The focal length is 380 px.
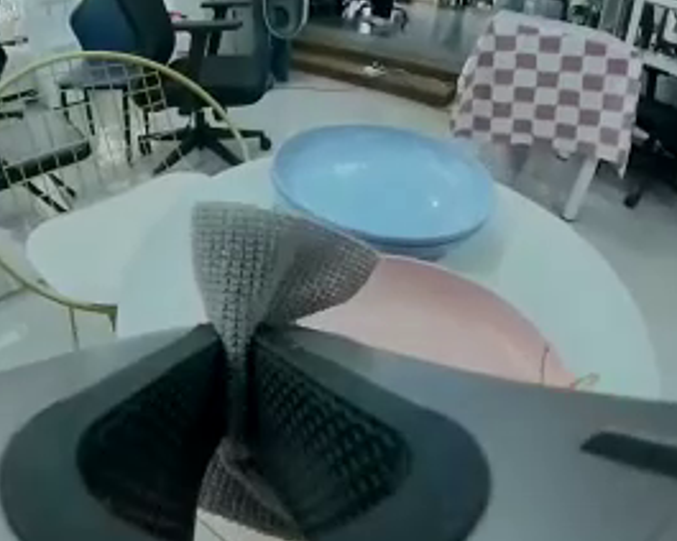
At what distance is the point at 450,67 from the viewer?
271.9 cm

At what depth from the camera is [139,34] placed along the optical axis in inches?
41.36

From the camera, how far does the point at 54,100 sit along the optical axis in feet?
5.827

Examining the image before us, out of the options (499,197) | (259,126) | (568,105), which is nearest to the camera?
(499,197)

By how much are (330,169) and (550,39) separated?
1.387 meters

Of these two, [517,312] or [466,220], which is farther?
[466,220]

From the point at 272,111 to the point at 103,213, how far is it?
189.6 centimetres

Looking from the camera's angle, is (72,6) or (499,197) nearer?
(499,197)

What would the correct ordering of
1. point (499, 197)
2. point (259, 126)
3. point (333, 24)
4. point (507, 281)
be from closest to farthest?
1. point (507, 281)
2. point (499, 197)
3. point (259, 126)
4. point (333, 24)

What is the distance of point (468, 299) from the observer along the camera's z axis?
0.335 m

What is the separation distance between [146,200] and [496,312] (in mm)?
610

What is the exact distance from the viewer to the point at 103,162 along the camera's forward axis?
1546 millimetres

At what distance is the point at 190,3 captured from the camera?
2.322 meters

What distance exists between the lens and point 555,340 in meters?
0.362

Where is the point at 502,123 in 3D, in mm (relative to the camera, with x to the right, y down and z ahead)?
(719, -574, 1580)

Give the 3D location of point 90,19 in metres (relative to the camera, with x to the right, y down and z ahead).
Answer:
(-1.134, -1.131, 1.276)

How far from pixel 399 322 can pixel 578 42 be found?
5.061ft

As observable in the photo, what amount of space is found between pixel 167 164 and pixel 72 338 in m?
0.892

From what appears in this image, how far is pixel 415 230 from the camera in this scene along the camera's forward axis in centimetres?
42.8

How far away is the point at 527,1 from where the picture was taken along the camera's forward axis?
167.2cm

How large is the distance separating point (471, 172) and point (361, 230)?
7.89 inches

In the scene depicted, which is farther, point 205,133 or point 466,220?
point 205,133

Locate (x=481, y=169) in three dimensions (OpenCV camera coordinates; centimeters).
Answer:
(17.2, -11.0, 45.7)
